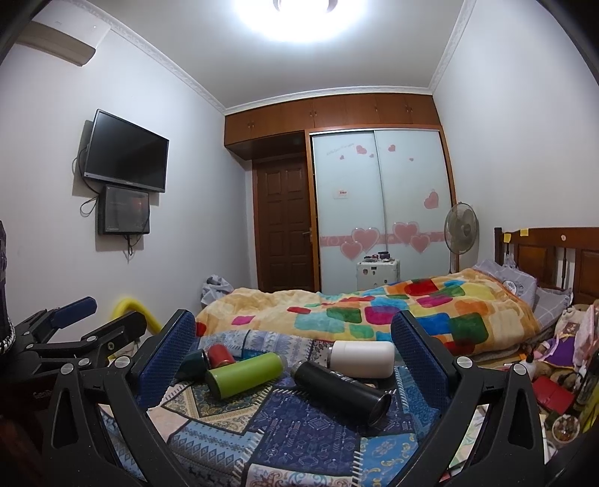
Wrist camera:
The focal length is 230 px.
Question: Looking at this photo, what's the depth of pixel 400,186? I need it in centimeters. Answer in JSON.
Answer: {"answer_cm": 213.6}

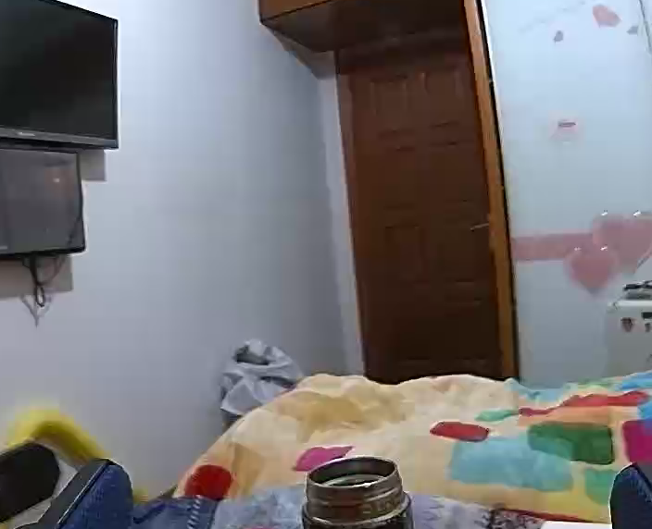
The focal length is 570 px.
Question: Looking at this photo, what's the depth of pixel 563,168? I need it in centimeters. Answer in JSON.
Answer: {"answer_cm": 215.1}

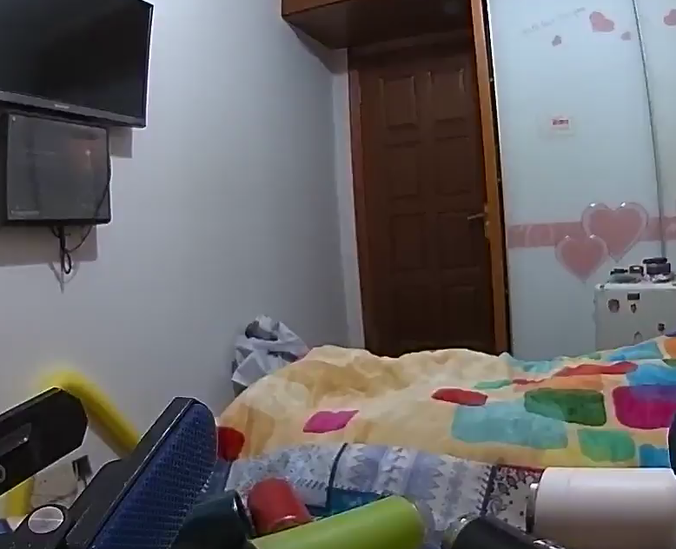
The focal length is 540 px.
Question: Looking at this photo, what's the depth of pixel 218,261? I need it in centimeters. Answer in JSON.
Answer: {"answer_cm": 214.4}

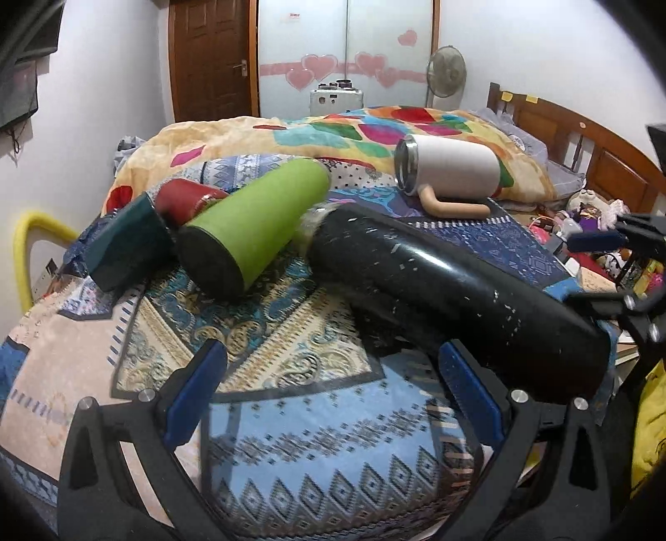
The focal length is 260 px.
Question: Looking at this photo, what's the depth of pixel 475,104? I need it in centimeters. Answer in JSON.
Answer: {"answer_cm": 137.9}

